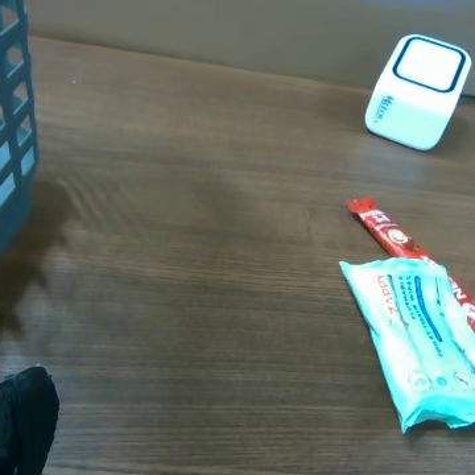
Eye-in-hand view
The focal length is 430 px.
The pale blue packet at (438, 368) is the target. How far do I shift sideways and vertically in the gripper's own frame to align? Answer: Right by 3.8 inches, down by 4.2 inches
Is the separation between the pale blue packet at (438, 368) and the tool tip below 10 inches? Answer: Yes
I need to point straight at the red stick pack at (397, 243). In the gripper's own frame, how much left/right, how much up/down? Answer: Right by 3.9 inches, down by 3.4 inches
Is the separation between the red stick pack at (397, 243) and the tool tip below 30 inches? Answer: Yes
